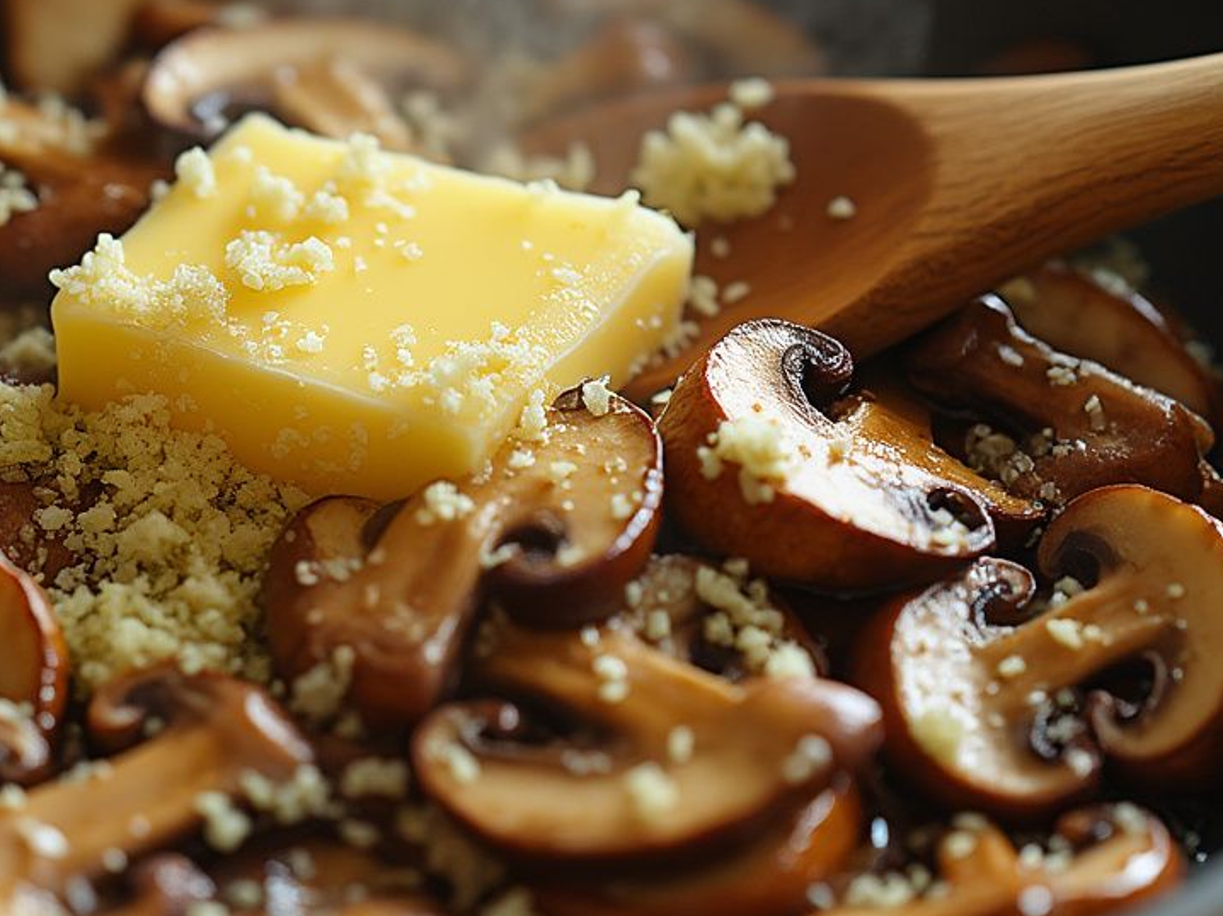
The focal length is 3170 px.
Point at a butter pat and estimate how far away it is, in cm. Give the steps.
Position in the image: (361, 303)
Endpoints: (51, 314), (685, 293)
Apparent size = √((685 - 51)² + (314 - 293)²) = 634 px
Real size ≈ 5.5 cm
Depth = focal length × real size / apparent size = 3170 × 5.5 / 634 = 27.5 cm
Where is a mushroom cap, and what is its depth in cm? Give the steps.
Position in the image: (631, 748)
Endpoints: (411, 755), (879, 741)
Apparent size = √((879 - 411)² + (755 - 741)²) = 468 px
Real size ≈ 3.4 cm
Depth = focal length × real size / apparent size = 3170 × 3.4 / 468 = 23.0 cm
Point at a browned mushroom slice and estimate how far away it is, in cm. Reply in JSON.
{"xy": [21, 850], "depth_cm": 22.8}
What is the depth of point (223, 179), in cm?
28.9
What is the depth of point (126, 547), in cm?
26.2
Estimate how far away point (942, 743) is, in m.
0.244
